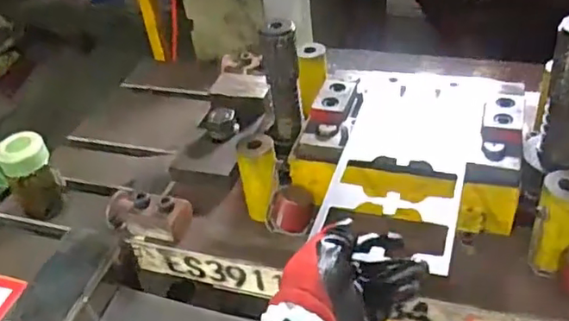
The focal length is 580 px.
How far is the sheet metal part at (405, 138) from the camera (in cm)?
58.7
